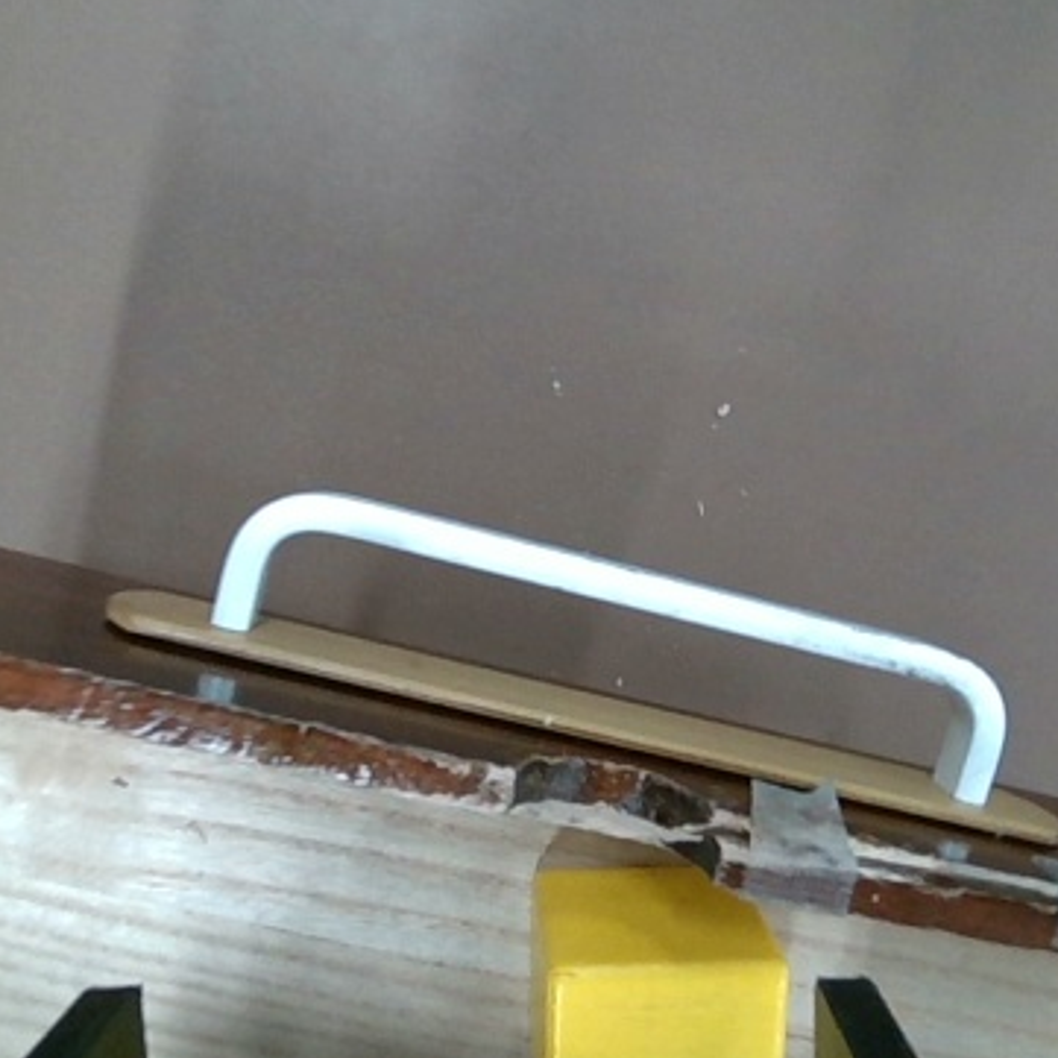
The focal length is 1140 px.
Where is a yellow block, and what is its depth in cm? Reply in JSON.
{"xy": [657, 968], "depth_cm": 21.9}
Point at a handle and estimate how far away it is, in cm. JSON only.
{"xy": [977, 716], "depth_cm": 23.7}
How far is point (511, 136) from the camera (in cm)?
34.1
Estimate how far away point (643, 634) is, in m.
0.38
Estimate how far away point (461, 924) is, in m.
0.27
